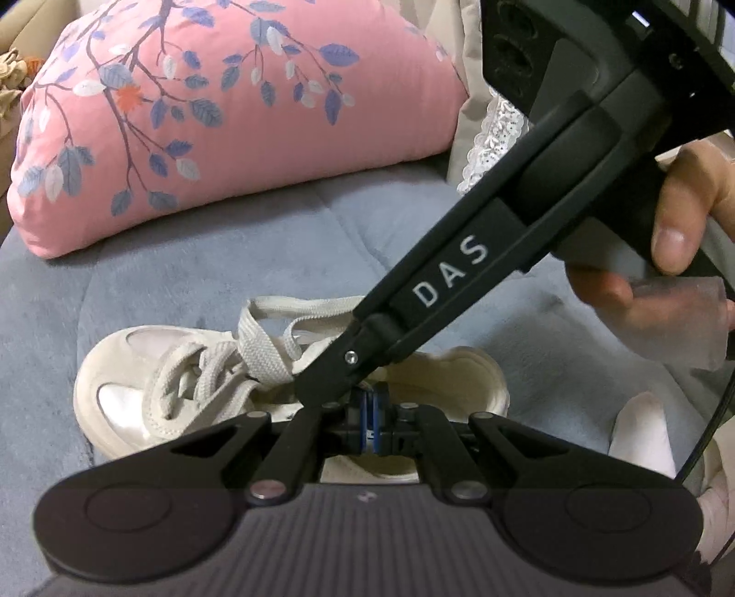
The cream sneaker seen at (120, 368) lies at roughly 14.1 centimeters from the camera.
The estimated depth of the pink floral pillow seen at (230, 115) from the camera is 27.0 centimeters.
Out of the spot at pixel (379, 165) and the spot at pixel (396, 239), closest to the camera is the spot at pixel (396, 239).
Between the spot at pixel (113, 181) and the spot at pixel (448, 462), the one closer to the camera is the spot at pixel (448, 462).
Judging by eye, the spot at pixel (405, 202) is 43.2 centimeters from the camera.
In this photo, of the spot at pixel (86, 388) and the spot at pixel (258, 592), the more distant one is the spot at pixel (86, 388).
